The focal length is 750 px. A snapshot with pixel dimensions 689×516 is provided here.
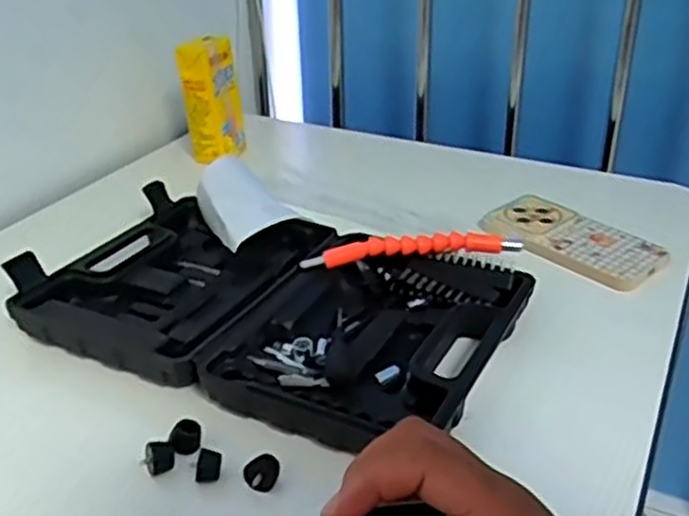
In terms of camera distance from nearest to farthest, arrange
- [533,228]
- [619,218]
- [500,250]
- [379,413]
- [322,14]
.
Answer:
[379,413] < [500,250] < [533,228] < [619,218] < [322,14]

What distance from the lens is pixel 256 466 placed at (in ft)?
1.424

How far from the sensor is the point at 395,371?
49.5 centimetres

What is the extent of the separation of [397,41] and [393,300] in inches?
21.52

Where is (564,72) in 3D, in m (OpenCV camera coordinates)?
(0.304, -0.257, 1.025)

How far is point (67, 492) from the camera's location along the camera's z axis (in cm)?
44.7

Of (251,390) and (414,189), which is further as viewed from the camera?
(414,189)

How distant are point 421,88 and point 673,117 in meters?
0.398

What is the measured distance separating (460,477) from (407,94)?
2.765 ft

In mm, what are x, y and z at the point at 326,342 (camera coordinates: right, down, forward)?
(-13, 60, 535)

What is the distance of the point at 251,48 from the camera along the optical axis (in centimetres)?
106.1

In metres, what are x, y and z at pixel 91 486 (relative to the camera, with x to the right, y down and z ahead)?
(-0.147, 0.133, 0.449)

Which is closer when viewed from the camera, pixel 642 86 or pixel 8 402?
pixel 8 402

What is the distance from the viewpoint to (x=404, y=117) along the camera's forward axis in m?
1.054

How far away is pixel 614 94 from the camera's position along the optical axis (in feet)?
3.296

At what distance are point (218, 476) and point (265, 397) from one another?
0.053m

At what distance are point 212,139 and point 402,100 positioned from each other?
317mm

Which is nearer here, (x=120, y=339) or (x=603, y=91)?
(x=120, y=339)

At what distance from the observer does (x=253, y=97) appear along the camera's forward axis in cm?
109.1

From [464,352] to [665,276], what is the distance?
0.200 m

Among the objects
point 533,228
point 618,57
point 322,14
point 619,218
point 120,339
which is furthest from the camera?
point 322,14

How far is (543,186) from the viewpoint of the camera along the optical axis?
878mm

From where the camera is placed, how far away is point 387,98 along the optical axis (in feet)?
3.486
